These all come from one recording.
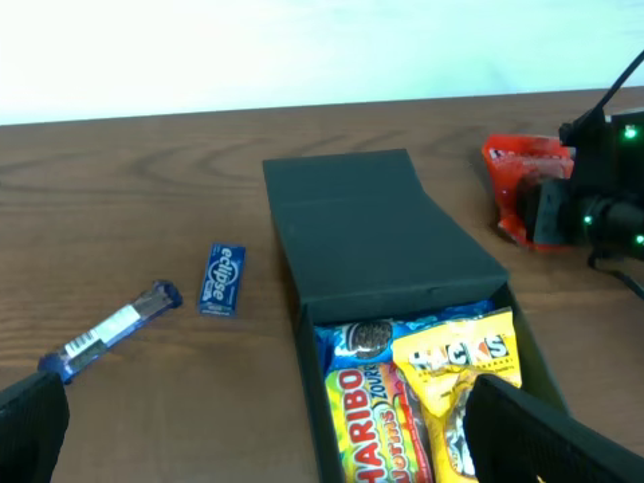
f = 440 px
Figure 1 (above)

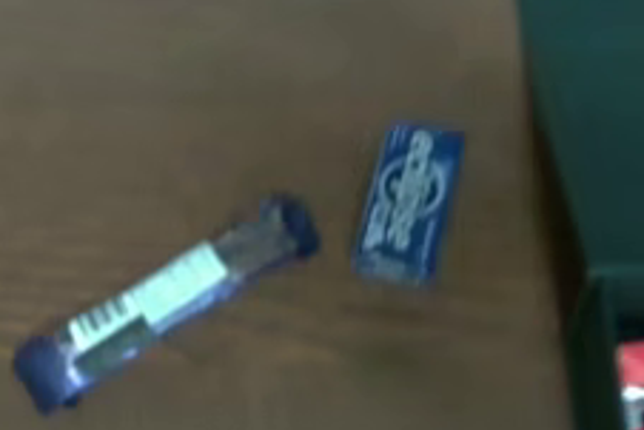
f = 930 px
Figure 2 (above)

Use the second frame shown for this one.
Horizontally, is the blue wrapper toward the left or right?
right

